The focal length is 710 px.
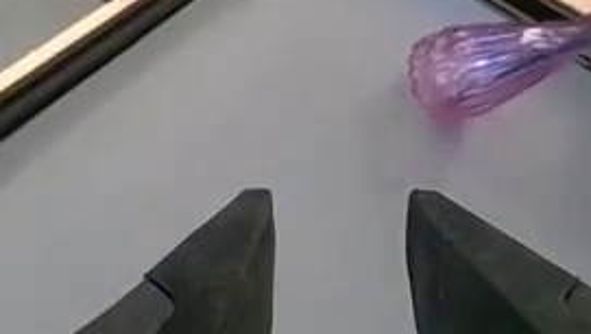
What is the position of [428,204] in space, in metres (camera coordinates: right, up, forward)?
(0.018, -0.005, 0.099)

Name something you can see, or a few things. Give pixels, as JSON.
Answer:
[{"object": "purple vase", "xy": [487, 66]}]

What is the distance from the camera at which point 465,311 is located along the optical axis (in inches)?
3.28

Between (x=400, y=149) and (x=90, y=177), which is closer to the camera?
(x=90, y=177)

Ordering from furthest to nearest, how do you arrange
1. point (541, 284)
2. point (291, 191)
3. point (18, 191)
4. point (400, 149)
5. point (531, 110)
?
1. point (531, 110)
2. point (400, 149)
3. point (291, 191)
4. point (18, 191)
5. point (541, 284)

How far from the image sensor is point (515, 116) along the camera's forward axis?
1.800 ft

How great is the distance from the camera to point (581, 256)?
1.584ft

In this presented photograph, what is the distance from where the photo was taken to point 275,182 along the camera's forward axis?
456 mm

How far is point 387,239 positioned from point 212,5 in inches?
8.94

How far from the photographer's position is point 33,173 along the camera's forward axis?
413 mm

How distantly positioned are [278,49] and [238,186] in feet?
0.43

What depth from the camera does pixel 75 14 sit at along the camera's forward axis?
177.9 cm

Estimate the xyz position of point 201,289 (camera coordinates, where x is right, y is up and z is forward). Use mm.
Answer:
(-10, -12, 73)

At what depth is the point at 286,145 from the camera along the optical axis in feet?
1.57

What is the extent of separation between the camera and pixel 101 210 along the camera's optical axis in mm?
412

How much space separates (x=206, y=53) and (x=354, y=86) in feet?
0.37

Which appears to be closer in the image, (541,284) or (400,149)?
(541,284)

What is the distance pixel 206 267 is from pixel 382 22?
20.56 inches
